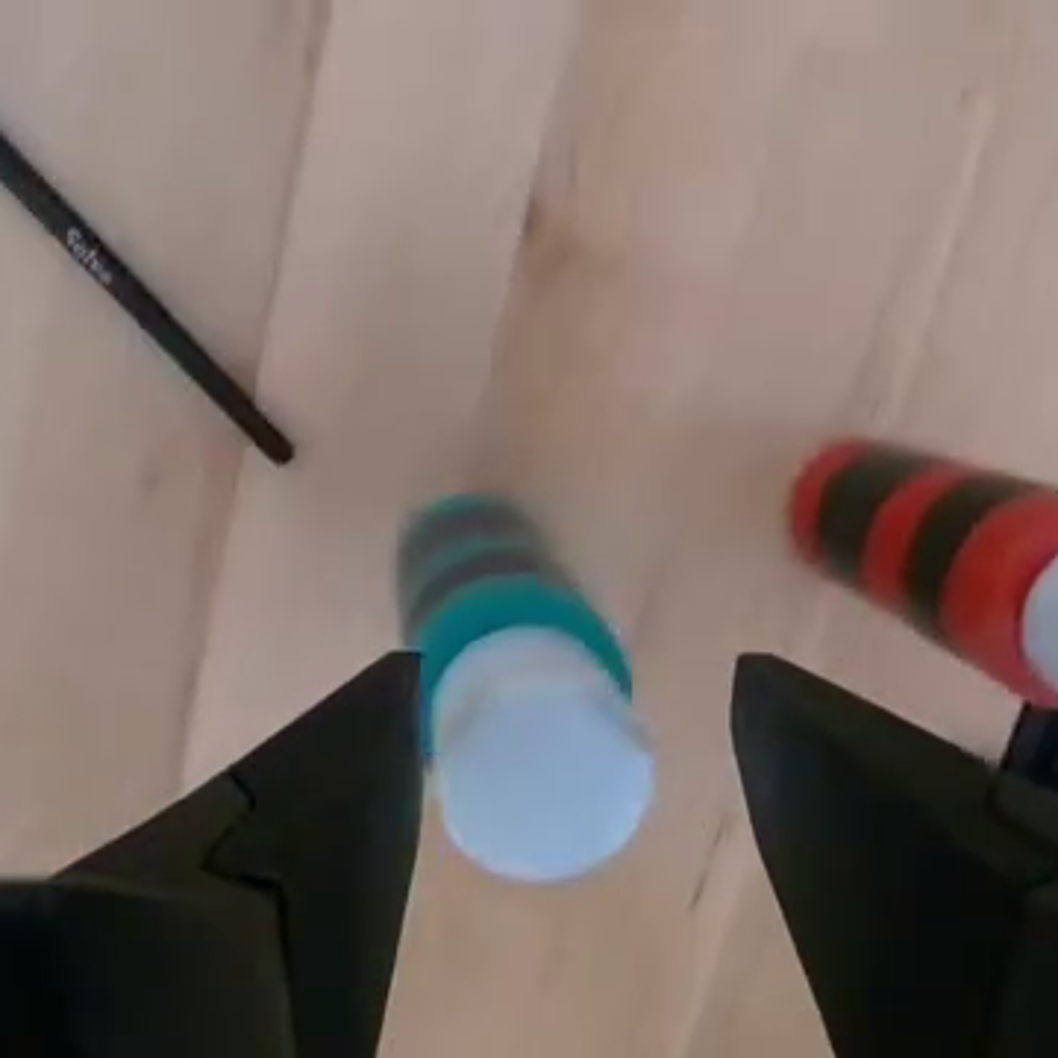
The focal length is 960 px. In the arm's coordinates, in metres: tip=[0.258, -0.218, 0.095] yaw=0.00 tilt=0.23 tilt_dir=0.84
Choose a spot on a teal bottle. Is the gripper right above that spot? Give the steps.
Teal bottle: pixel (506, 692)
Spot straight below the gripper: (578, 692)
Gap right in the image ~ -0.009 m
Gap up in the image ~ 0.000 m
Image right, in the arm's axes = (cos(yaw), sin(yaw)) = (cos(0.00), sin(0.00)) = (1.000, 0.000)
Image up, in the arm's axes = (-sin(yaw), cos(yaw)) = (0.000, 1.000)
Move = gap right * image right + gap up * image up = -0.009 * (1.000, 0.000) + 0.000 * (0.000, 1.000) = (-0.009, 0.000) m
New position = tip + move = (0.258, -0.218) + (-0.009, 0.000) = (0.249, -0.218) m
Distance to move = sqrt((-0.009)**2 + 0.000**2) = 0.009 m
Lined up (within 0.02 m)? 0.009 < 0.02, so yes
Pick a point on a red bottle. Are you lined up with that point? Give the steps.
Red bottle: pixel (1021, 574)
Spot straight below the gripper: (578, 692)
Gap right in the image ~ 0.074 m
Gap up in the image ~ 0.006 m
Image right, in the arm's axes = (cos(yaw), sin(yaw)) = (cos(0.00), sin(0.00)) = (1.000, 0.000)
Image up, in the arm's axes = (-sin(yaw), cos(yaw)) = (0.000, 1.000)
Move = gap right * image right + gap up * image up = 0.074 * (1.000, 0.000) + 0.006 * (0.000, 1.000) = (0.074, 0.006) m
New position = tip + move = (0.258, -0.218) + (0.074, 0.006) = (0.332, -0.212) m
Distance to move = sqrt(0.074**2 + 0.006**2) = 0.074 m
Lined up (within 0.02 m)? 0.074 >= 0.02, so no
